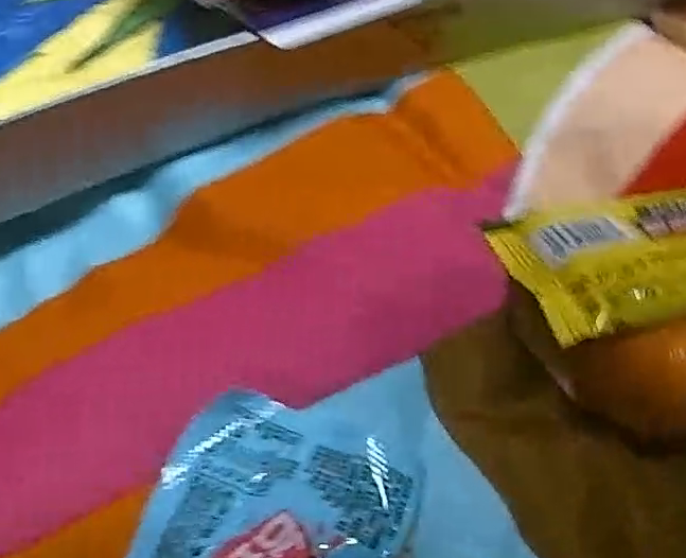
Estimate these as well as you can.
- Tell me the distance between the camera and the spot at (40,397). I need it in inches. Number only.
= 7.2
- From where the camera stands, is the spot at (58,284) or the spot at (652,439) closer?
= spot at (652,439)
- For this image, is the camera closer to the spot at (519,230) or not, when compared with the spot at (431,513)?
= no
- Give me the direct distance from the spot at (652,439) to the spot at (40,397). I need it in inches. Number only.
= 6.1
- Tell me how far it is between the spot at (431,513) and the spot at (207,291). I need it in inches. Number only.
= 3.1
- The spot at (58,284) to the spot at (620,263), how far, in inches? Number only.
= 6.2
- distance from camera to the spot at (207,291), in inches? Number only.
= 8.0
